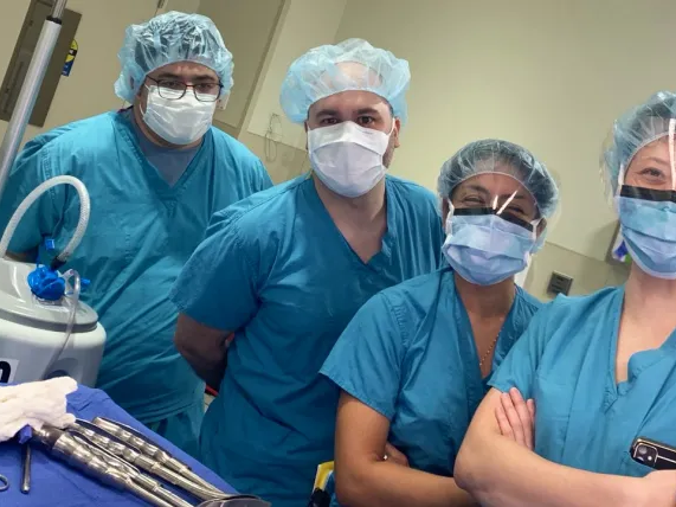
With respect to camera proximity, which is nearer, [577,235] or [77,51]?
[577,235]

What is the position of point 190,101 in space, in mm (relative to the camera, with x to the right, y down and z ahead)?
(-352, -362, 1726)

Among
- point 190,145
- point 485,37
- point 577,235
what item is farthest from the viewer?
point 485,37

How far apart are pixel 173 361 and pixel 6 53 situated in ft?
7.48

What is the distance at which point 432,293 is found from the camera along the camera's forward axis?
133cm

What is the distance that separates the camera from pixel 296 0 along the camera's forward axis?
3611 mm

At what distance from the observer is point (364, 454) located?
3.90 feet

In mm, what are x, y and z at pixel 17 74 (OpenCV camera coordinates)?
(-1480, -828, 3372)

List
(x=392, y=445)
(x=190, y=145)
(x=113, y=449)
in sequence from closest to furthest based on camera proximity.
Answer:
1. (x=113, y=449)
2. (x=392, y=445)
3. (x=190, y=145)

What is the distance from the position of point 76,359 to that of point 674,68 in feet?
7.50

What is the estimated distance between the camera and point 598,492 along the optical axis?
0.89 m

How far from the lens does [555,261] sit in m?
2.77

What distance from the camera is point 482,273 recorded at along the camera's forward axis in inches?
51.2

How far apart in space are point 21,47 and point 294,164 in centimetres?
142

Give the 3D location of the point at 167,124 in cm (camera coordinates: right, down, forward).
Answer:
(-40, -30, 171)

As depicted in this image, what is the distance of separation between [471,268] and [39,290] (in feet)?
2.52

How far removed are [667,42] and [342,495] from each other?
2.20 m

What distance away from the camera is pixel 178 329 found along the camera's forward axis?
1.56m

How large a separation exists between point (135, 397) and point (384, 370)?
0.73 meters

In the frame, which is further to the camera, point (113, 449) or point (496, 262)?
point (496, 262)

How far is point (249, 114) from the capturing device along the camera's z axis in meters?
3.65

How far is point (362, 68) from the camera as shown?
1464mm

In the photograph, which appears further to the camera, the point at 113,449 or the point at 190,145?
the point at 190,145
